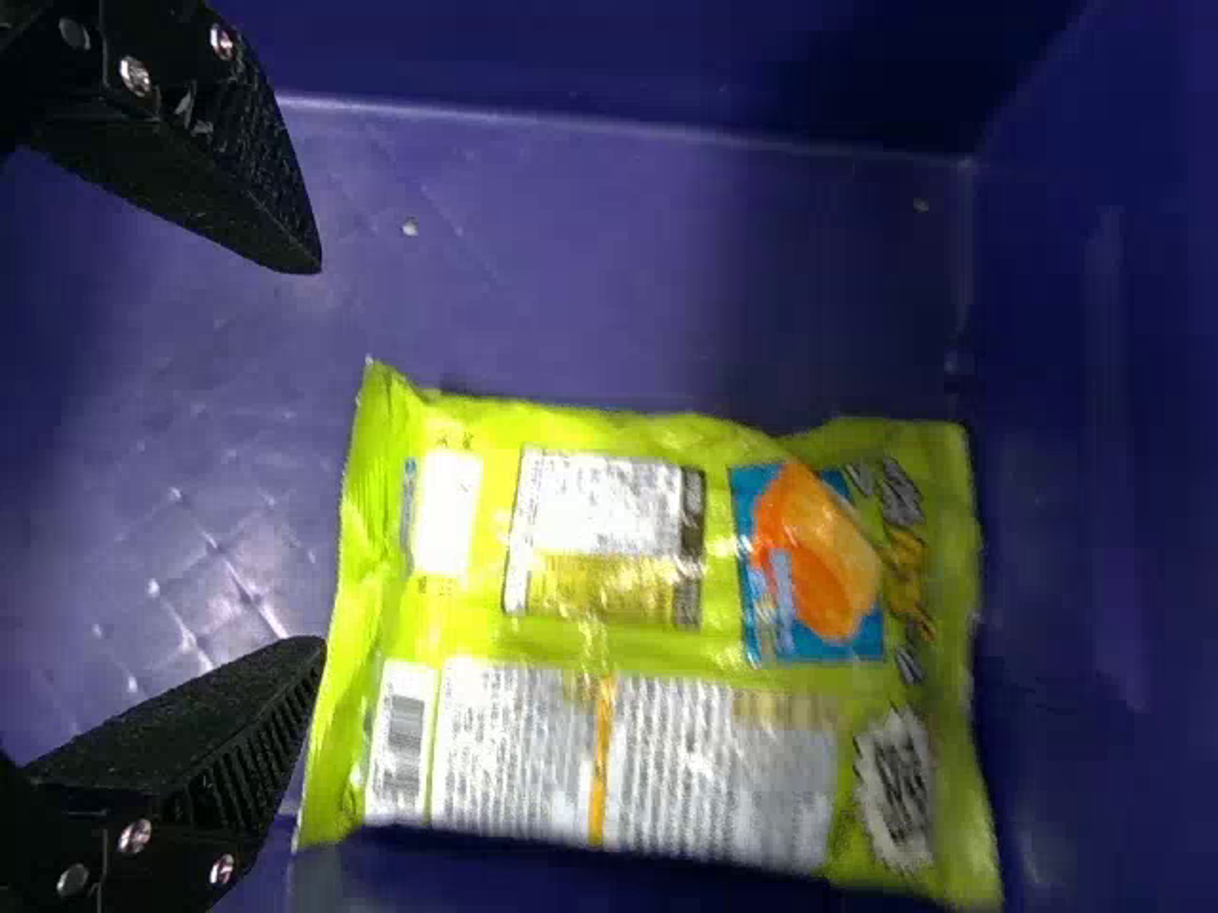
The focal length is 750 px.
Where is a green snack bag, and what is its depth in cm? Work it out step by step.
Location: (648, 628)
Edge pixels: (335, 604), (971, 666)
Apparent size = √((971 - 335)² + (666 - 604)²) = 639 px
True size ≈ 23.2 cm
Distance from the camera = focal length · true size / apparent size = 750 · 23.2 / 639 = 27.2 cm
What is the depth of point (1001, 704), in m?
0.265
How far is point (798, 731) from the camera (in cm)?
24.4
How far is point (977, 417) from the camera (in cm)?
30.2
